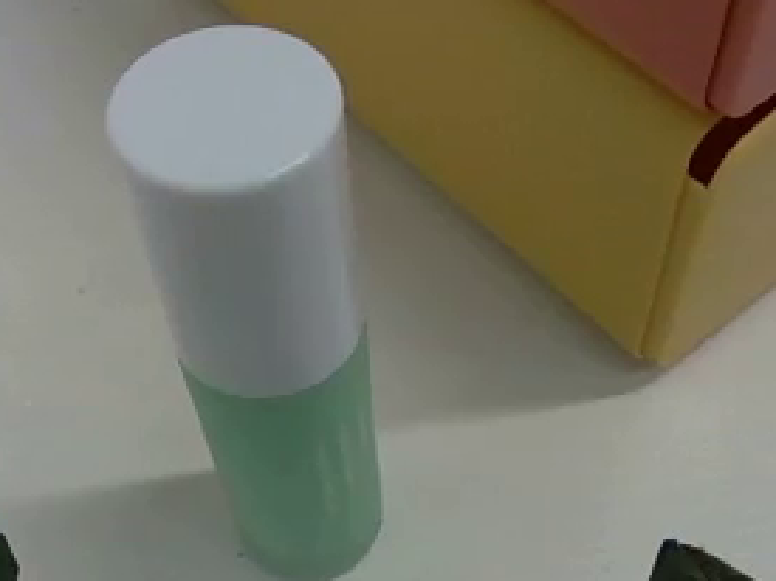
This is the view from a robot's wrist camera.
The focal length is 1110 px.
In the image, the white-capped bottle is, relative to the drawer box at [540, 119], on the left.
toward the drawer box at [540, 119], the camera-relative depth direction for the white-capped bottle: farther
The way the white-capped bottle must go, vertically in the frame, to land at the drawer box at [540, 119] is up.
